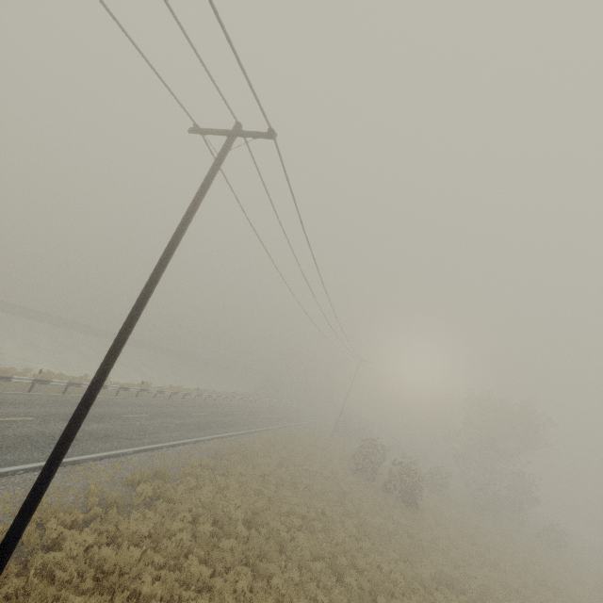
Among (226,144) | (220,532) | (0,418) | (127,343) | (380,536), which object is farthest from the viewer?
(127,343)

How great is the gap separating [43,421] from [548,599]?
28839 mm

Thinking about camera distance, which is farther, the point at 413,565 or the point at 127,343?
the point at 127,343

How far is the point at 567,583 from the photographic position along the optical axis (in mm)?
20609

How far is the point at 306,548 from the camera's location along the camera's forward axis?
40.8ft

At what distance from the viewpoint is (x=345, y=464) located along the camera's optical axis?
29.0 metres

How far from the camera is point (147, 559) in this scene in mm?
8906

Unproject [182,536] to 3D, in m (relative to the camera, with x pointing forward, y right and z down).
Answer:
(9.98, -3.94, 7.78)

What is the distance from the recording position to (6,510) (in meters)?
8.57

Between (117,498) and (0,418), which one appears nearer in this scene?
(117,498)

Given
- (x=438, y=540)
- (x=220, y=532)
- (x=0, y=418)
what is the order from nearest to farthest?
(x=220, y=532) < (x=0, y=418) < (x=438, y=540)

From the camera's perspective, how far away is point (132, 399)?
23031 mm

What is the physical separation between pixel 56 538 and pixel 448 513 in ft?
97.7

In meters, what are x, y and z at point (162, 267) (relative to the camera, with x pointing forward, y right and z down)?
(7.36, -3.39, -0.84)

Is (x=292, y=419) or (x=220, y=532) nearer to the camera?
(x=220, y=532)

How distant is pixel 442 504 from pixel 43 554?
1269 inches
